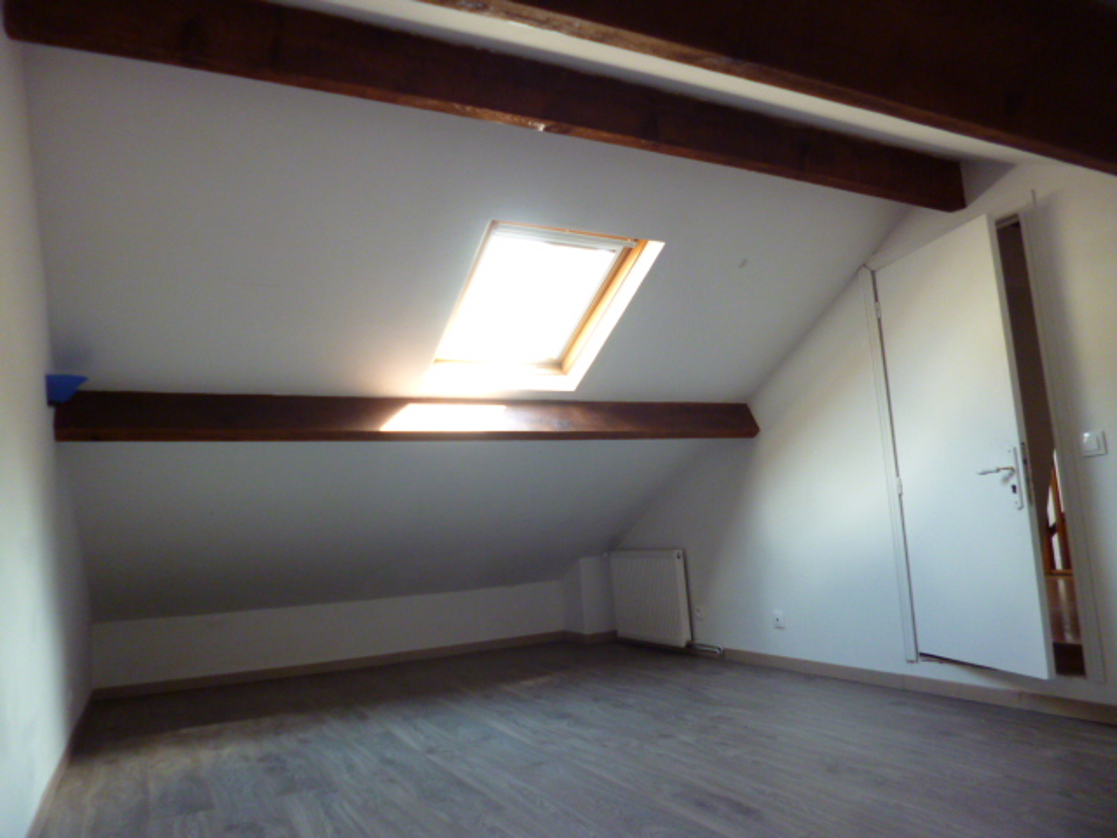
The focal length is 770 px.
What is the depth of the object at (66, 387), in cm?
271.8
